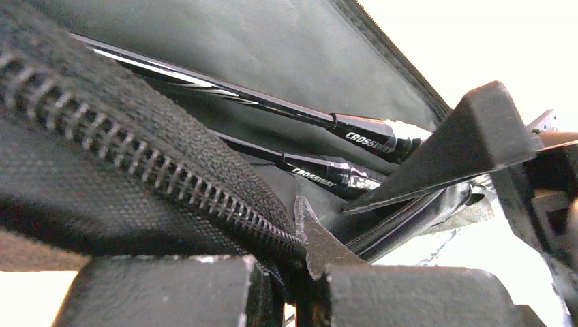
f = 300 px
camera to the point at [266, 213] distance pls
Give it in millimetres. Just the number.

75

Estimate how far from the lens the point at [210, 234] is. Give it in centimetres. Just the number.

6.4

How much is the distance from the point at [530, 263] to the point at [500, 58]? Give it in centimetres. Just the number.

29.5

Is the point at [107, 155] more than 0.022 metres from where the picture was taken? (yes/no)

yes

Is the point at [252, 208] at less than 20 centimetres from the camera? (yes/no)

yes

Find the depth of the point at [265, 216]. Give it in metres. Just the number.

0.074

